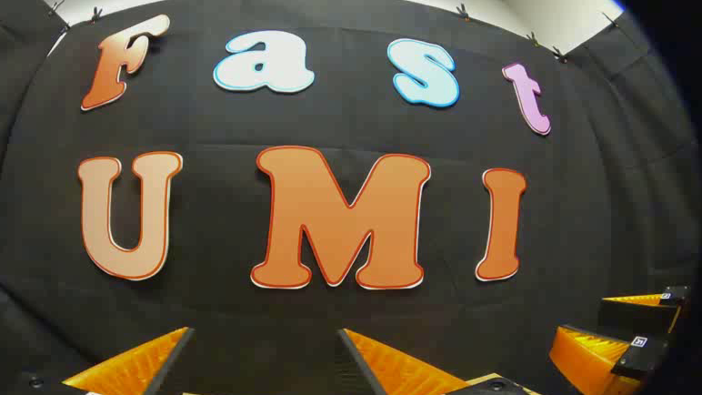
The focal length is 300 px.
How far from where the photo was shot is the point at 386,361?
0.112 metres

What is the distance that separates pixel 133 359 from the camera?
0.080 m

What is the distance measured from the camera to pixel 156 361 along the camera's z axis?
0.086 metres

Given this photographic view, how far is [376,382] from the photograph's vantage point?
0.092 m

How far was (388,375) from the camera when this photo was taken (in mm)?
99

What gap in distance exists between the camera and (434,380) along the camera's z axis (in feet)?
0.307
